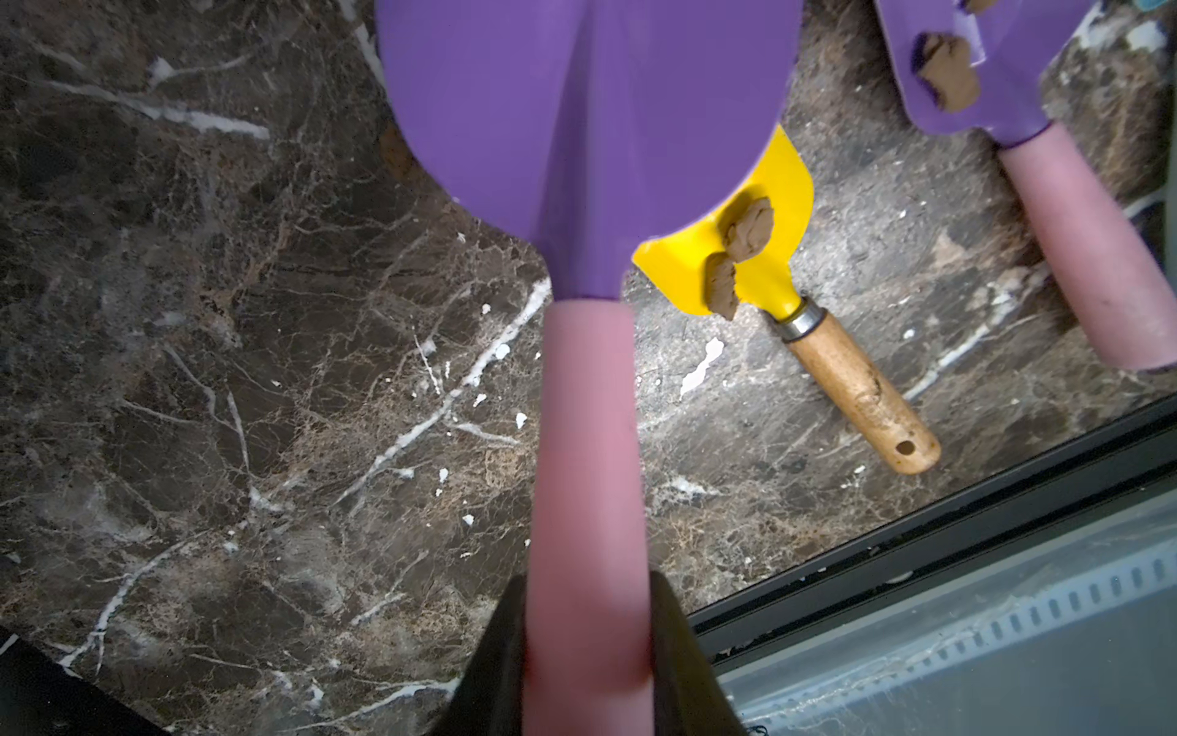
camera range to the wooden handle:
17.3 centimeters.
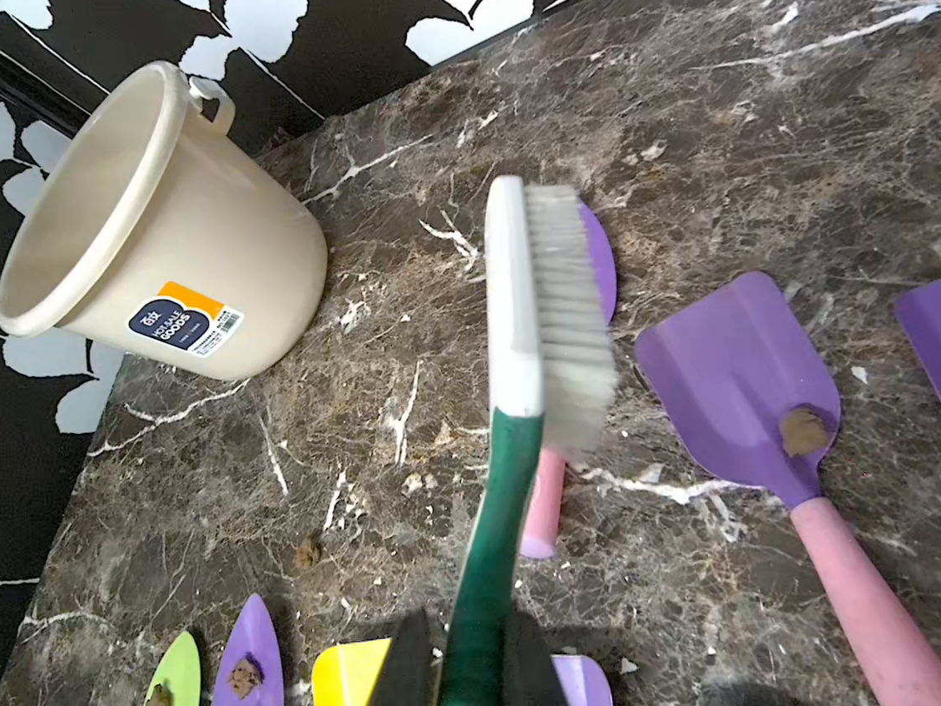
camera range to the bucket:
37.2 centimeters.
